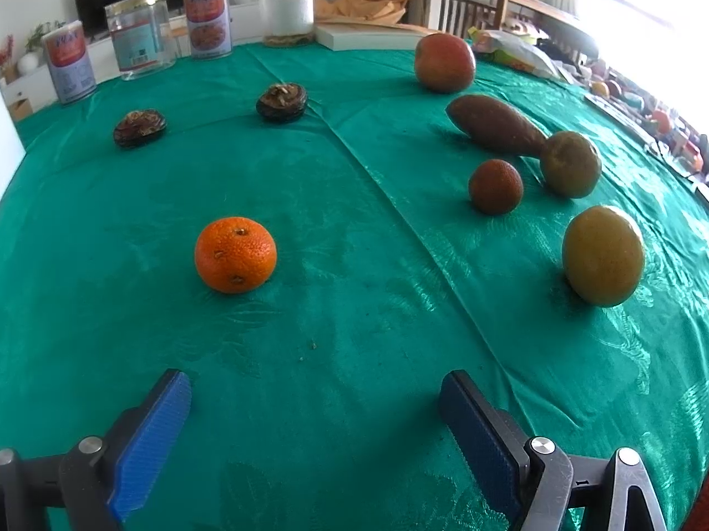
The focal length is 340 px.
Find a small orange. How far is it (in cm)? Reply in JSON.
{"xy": [235, 252], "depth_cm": 12.8}
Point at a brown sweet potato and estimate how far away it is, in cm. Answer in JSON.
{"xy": [494, 124], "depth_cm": 20.6}
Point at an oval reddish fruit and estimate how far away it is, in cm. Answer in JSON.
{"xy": [445, 60], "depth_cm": 25.9}
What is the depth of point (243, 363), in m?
0.123
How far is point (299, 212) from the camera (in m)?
0.176
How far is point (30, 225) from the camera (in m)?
0.181
